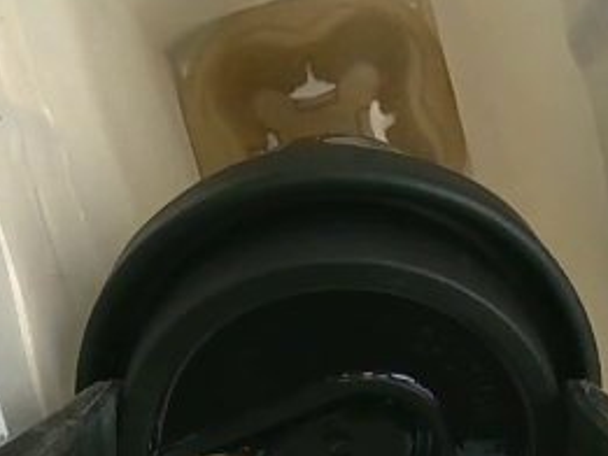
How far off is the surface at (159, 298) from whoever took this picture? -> About 14.0 centimetres.
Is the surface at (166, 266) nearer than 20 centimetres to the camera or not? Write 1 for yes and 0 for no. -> 1
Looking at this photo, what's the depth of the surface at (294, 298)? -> Close to 13.4 centimetres.
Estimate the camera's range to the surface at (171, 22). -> 29.5 centimetres from the camera.
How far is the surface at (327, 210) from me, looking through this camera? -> It's 13.8 centimetres away.
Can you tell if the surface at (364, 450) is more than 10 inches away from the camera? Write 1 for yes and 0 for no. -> 0
